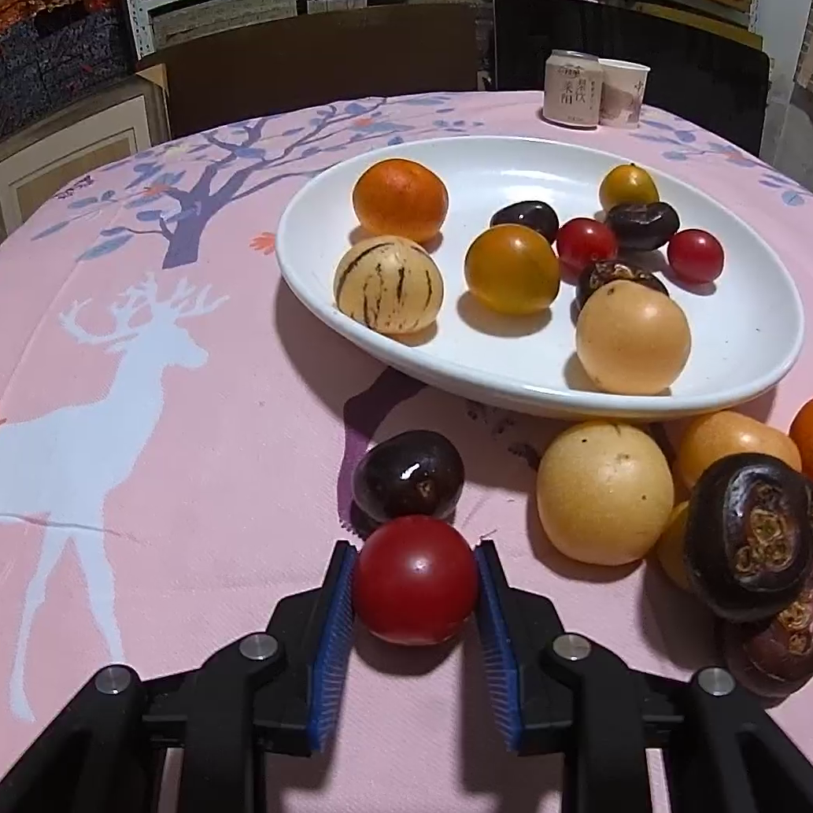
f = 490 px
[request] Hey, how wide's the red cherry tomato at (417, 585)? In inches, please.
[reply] 1.1 inches
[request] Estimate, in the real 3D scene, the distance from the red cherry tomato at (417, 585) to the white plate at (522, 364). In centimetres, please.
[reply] 10.4 centimetres
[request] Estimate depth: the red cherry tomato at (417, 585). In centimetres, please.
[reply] 10.3 centimetres
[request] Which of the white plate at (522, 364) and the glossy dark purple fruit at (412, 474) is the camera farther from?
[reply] the white plate
